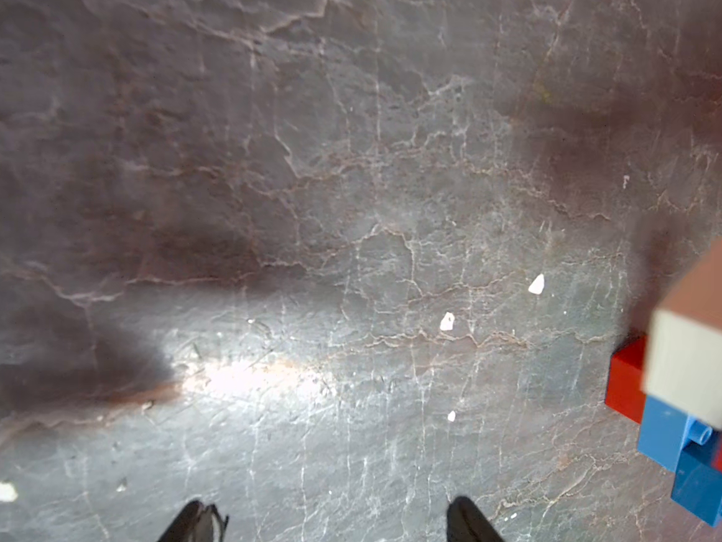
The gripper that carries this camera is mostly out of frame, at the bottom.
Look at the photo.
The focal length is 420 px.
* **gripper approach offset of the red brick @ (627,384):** 11.3 centimetres
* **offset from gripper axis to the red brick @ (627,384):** 15.8 centimetres to the right, 5.7 centimetres down
